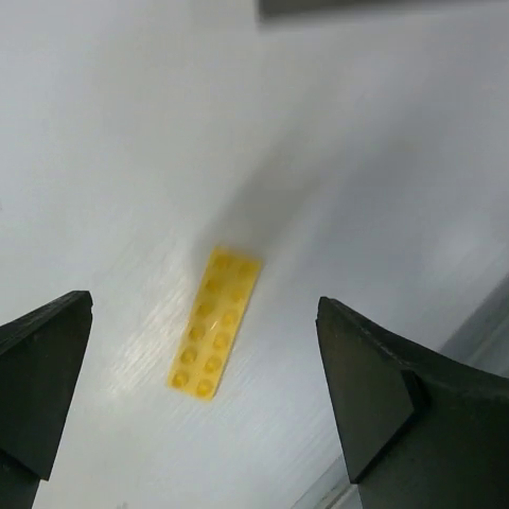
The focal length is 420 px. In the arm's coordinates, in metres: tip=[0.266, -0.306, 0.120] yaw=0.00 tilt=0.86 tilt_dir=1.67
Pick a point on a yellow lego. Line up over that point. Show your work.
Yellow lego: at (229, 280)
Going straight down, the gripper lands at: (228, 280)
Offset right in the picture ≈ 0.000 m
Offset up in the picture ≈ 0.000 m
Picture right, in the arm's axes = (cos(yaw), sin(yaw)) = (cos(0.00), sin(0.00)) = (1.000, 0.000)
Picture up, in the arm's axes = (-sin(yaw), cos(yaw)) = (0.000, 1.000)
Move = offset right × picture right + offset up × picture up = 0.000 × (1.000, 0.000) + 0.000 × (0.000, 1.000) = (0.000, 0.000) m
Target = tip + move = (0.266, -0.306) + (0.000, 0.000) = (0.266, -0.306) m
Distance to move = √(0.000² + 0.000²) = 0.000 m
Lined up already (within 0.02 m)? 0.000 < 0.02, so yes
